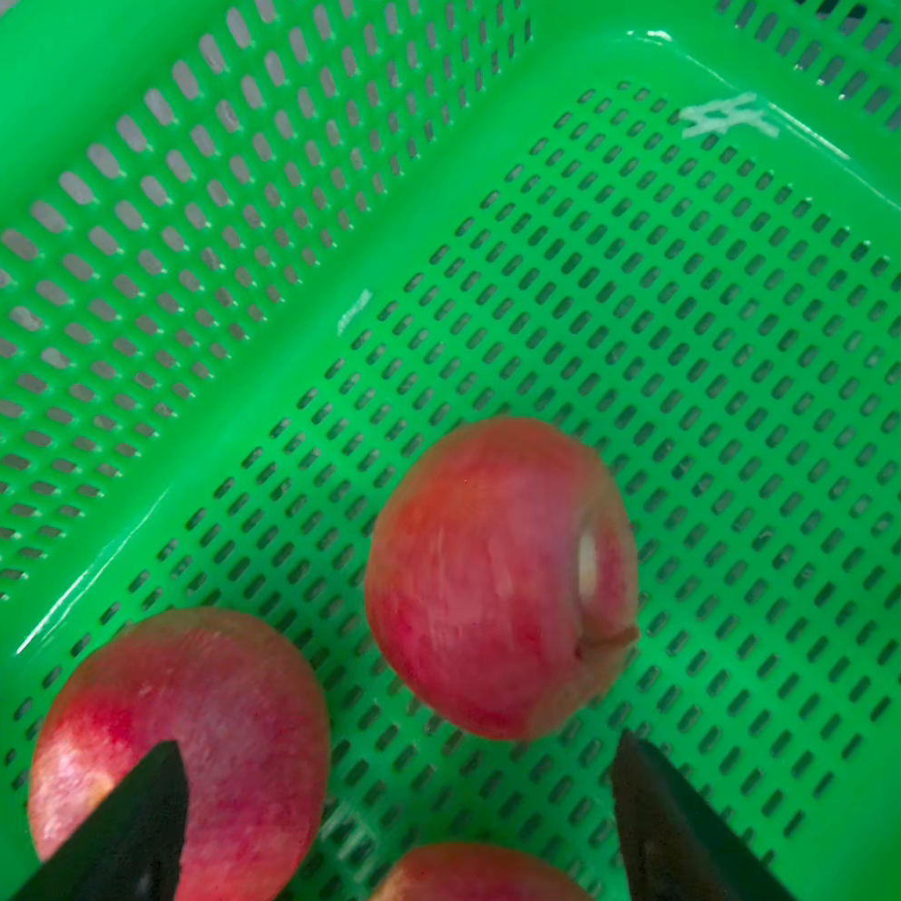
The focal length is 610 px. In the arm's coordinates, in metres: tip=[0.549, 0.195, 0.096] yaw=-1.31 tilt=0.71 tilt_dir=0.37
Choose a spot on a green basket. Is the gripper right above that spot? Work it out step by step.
Green basket: at (867, 368)
Spot straight below the gripper: (429, 697)
Offset right in the image ≈ 0.124 m
Offset up in the image ≈ 0.085 m
Image right, in the arm's axes = (cos(yaw), sin(yaw)) = (cos(-1.31), sin(-1.31)) = (0.258, -0.966)
Image up, in the arm's axes = (-sin(yaw), cos(yaw)) = (0.966, 0.258)
Move = offset right * image right + offset up * image up = 0.124 * (0.258, -0.966) + 0.085 * (0.966, 0.258) = (0.114, -0.098) m
New position = tip + move = (0.549, 0.195) + (0.114, -0.098) = (0.663, 0.097) m
Distance to move = sqrt(0.114^2 + (-0.098)^2) = 0.150 m
Lined up (within 0.02 m)? 0.150 >= 0.02, so no
